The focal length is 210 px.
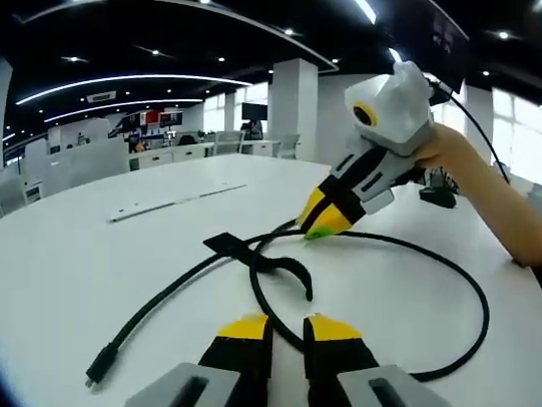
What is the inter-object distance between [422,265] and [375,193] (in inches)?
3.76

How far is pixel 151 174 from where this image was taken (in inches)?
24.27

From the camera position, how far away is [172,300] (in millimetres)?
138

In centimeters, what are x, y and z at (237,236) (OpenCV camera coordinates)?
(-3.8, 3.7, 24.1)

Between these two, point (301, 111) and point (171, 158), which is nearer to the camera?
point (171, 158)

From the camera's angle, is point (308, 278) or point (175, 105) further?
point (175, 105)

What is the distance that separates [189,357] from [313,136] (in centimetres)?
445.5

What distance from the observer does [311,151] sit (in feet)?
14.028

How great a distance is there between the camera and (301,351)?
10.1 cm

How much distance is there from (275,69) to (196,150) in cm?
286.3

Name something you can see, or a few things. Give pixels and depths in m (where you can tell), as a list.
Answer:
- Velcro strap (258, 259): 0.188 m
- desk (68, 269)
- cable (393, 240)

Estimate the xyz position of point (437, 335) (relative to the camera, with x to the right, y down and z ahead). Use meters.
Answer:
(0.116, 0.091, 0.091)

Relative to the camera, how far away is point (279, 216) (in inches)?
11.82

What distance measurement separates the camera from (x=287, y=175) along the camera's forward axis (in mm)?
555

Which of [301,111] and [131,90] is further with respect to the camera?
[131,90]

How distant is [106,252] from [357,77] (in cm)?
500.6

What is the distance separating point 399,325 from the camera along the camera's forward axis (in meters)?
0.110

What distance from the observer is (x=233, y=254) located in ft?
0.663
